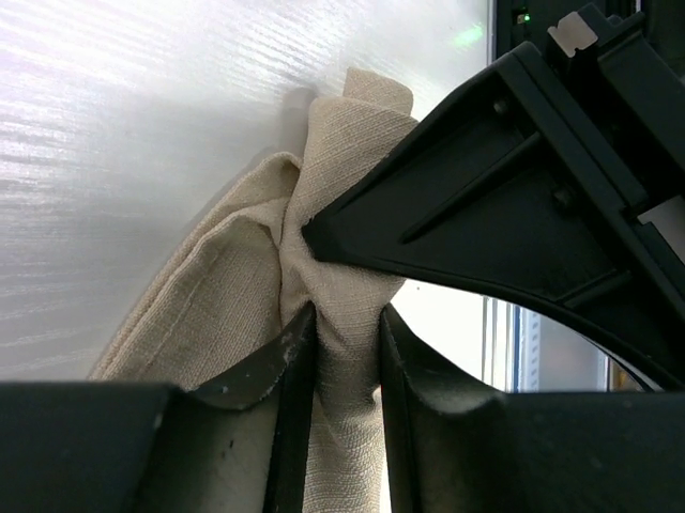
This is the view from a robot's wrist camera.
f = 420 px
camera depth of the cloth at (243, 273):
5.4 in
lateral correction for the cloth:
left 1.3 in
